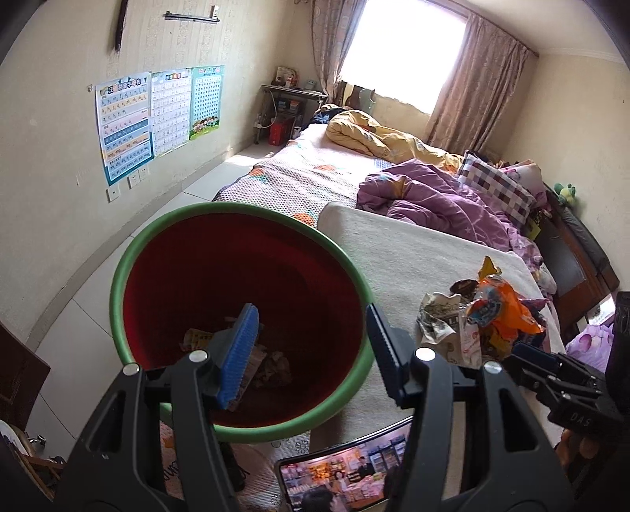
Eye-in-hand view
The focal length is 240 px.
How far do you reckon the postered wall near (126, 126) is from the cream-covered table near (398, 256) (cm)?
approx. 143 centimetres
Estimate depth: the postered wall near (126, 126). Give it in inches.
approx. 35 inches
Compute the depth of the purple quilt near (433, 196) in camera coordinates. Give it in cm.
approx. 90 centimetres
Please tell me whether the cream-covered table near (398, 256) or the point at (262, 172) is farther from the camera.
the point at (262, 172)
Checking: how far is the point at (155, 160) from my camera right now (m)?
approx. 1.26 metres
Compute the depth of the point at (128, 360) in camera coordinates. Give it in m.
approx. 0.12 metres
